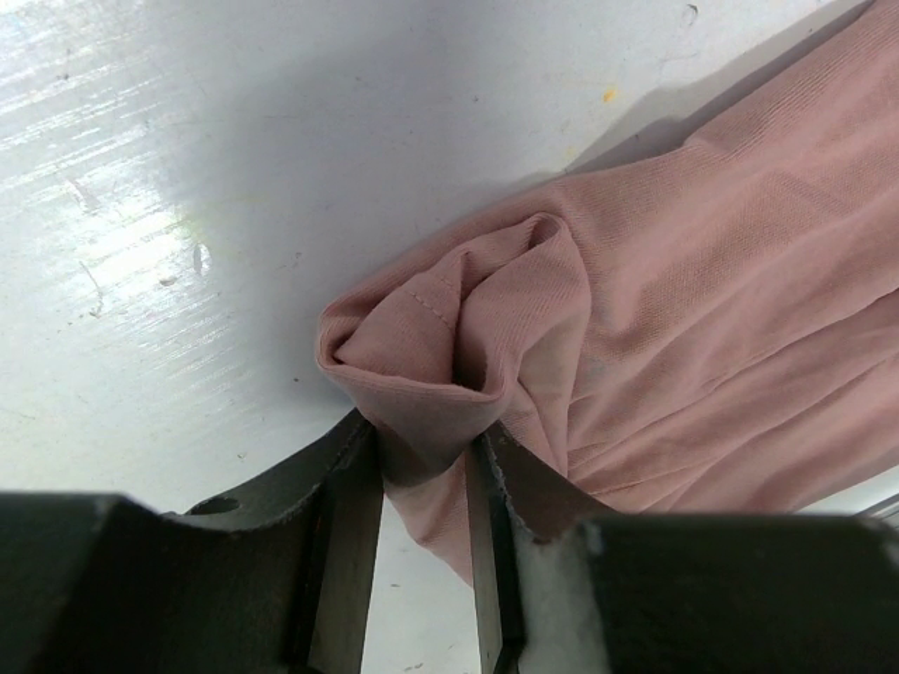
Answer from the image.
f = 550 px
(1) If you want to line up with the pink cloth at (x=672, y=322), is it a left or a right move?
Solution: right
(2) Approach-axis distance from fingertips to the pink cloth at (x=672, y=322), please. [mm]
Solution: about 22 millimeters
